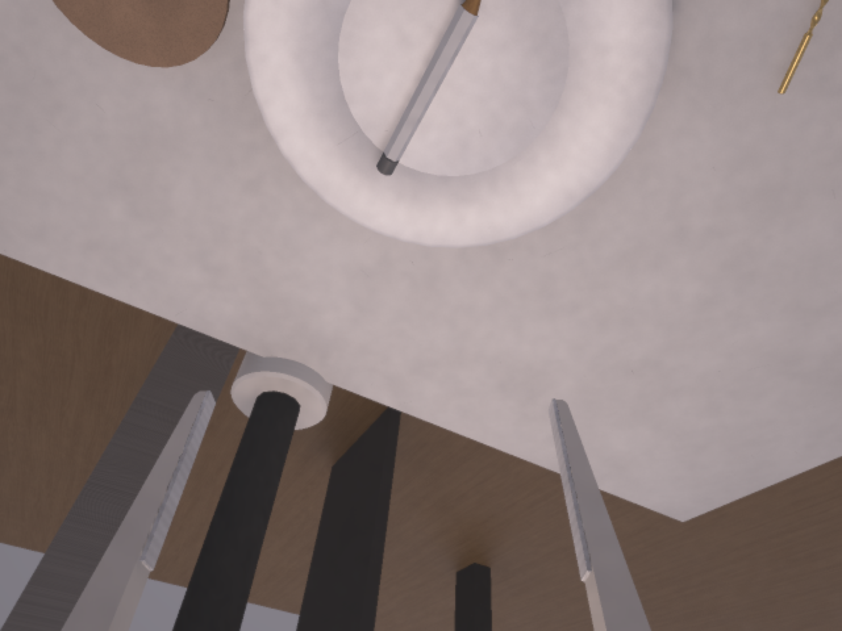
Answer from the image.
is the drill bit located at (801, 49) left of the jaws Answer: Nope.
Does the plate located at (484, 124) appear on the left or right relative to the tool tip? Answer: My answer: right.
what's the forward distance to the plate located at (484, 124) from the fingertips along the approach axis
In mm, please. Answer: Roughly 211 mm ahead of the tips.
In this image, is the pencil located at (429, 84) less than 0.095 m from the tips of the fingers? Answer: Nope.
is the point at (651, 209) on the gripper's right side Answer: Yep.
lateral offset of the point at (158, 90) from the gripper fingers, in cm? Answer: Looks like 14.8 cm left.
